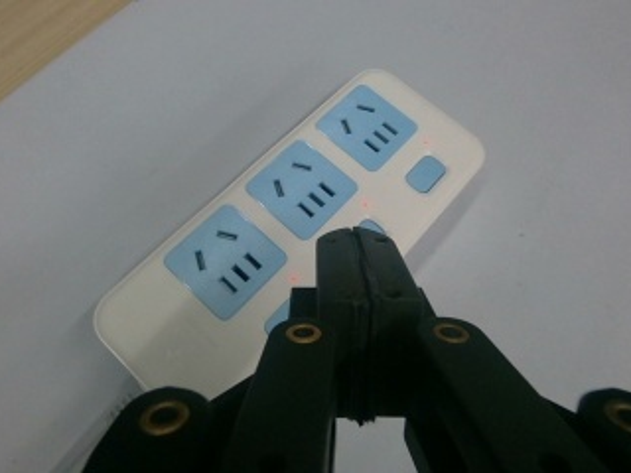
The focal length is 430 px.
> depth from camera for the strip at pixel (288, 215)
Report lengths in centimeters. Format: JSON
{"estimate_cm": 16.9}
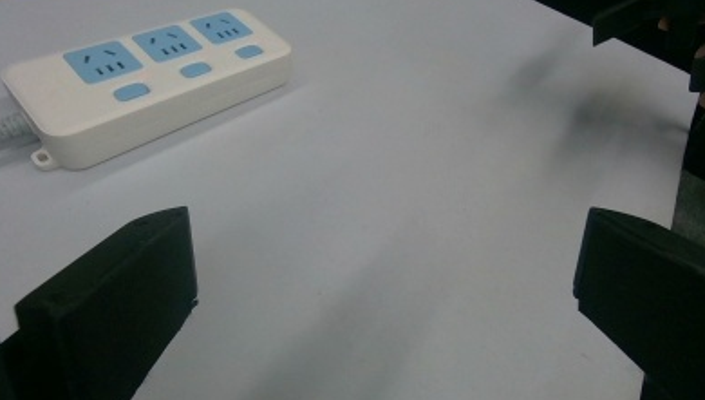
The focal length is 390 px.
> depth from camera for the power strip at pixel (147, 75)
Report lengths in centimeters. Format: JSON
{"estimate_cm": 23.9}
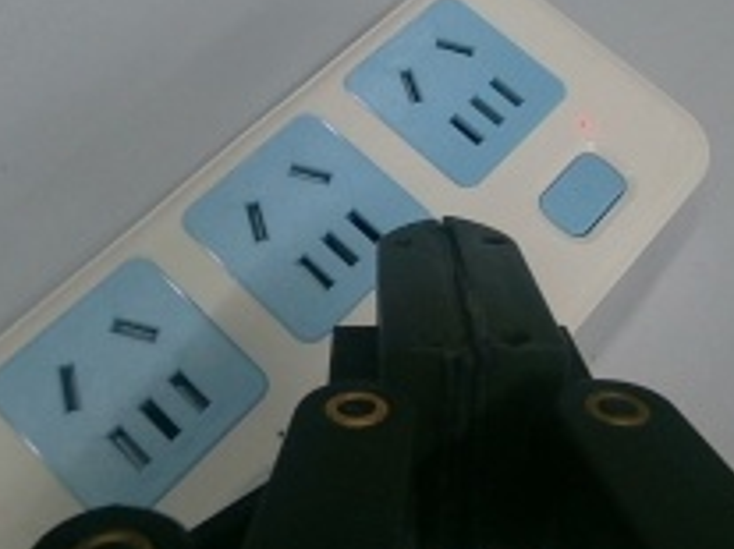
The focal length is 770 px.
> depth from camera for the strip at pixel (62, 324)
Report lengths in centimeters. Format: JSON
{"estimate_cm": 13.0}
